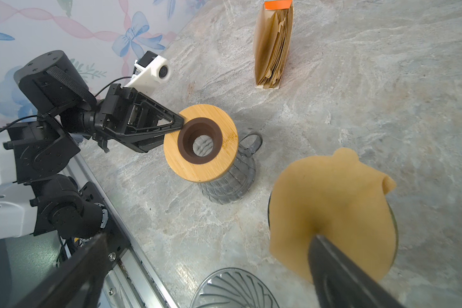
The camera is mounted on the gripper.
Q1. To drag the tan coffee filter near [329, 205] away from the centre of the photo, which way should it be pulled, right or left?
A1. right

Q2. To bring the tan coffee filter near [329, 205] and the gripper together by moving only the tan coffee filter near [329, 205], which way should it go in the camera view: left or right?
A2. left

